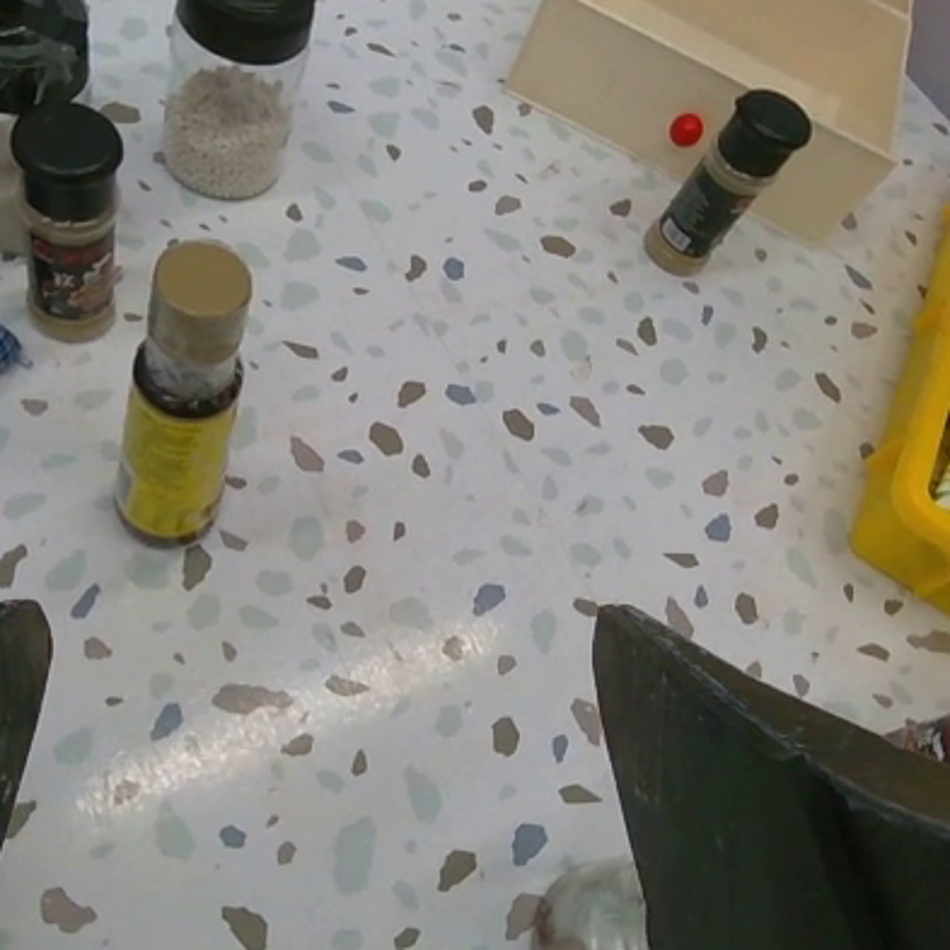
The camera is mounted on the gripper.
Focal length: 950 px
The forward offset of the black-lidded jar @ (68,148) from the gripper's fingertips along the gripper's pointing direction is 240 mm.
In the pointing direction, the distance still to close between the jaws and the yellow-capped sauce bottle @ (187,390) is 138 mm.
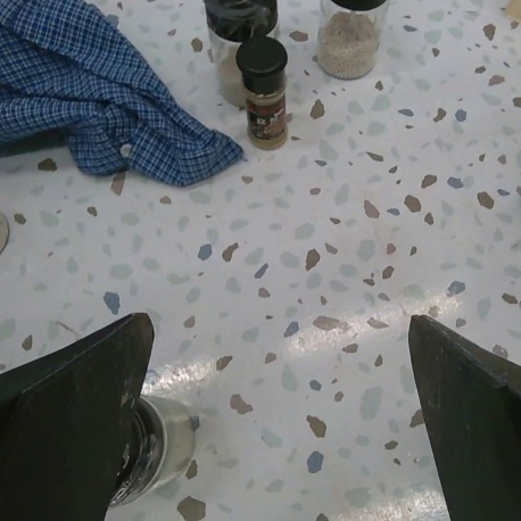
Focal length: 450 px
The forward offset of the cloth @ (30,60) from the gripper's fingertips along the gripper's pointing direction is 314 mm.
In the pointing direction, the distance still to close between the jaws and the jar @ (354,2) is 337 mm.
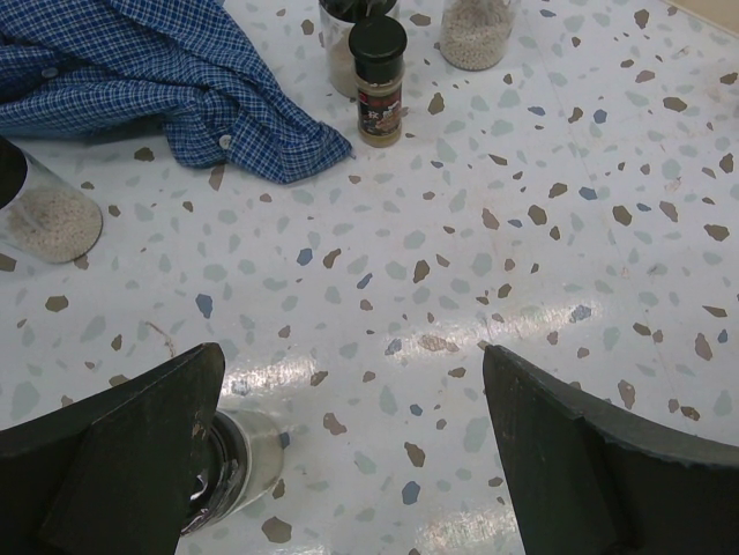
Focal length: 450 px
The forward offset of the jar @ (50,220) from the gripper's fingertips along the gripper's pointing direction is 180 mm.
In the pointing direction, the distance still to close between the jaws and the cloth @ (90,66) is 311 mm.
